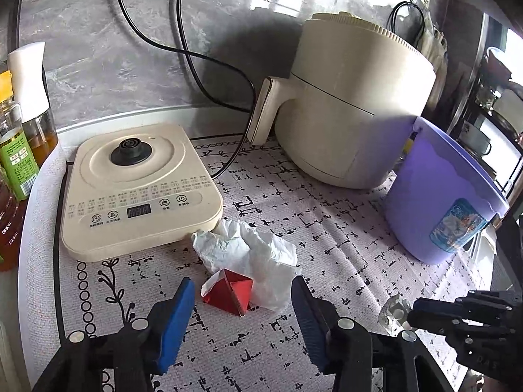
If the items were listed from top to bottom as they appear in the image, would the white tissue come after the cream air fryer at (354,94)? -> yes
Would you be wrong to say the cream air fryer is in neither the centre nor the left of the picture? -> no
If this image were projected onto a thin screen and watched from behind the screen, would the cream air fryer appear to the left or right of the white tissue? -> left
